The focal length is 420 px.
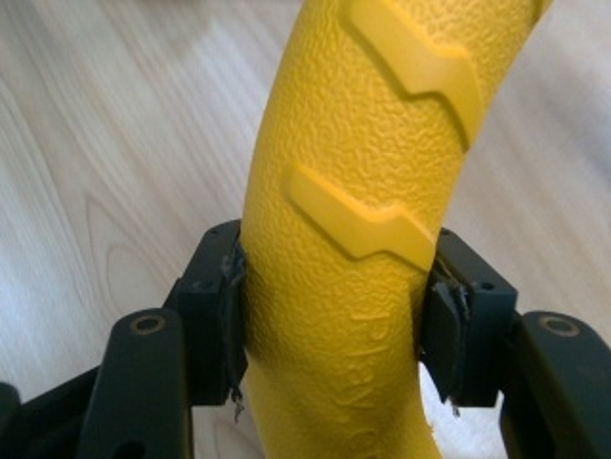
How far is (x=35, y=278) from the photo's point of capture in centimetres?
19.9

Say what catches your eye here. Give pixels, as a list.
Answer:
- yellow textured ring (365, 144)

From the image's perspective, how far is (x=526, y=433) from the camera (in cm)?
6.8

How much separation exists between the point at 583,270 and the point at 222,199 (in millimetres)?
193

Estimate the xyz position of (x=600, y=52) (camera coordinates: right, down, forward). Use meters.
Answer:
(0.175, -0.105, 0.250)

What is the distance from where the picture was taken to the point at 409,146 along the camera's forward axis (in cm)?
6.9

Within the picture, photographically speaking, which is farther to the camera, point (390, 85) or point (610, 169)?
point (610, 169)

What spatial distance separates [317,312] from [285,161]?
0.092ft

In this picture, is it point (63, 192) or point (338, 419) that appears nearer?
point (338, 419)

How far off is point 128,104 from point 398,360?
203 millimetres

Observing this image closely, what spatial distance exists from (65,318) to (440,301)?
18.6 cm

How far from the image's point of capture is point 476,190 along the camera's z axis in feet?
0.743

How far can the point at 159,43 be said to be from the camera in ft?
0.758

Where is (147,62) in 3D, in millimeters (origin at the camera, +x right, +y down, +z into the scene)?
(-88, -93, 228)

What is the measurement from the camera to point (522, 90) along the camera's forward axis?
0.241 m

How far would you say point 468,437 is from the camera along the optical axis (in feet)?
0.657

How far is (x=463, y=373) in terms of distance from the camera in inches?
2.96

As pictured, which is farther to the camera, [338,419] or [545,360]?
[338,419]
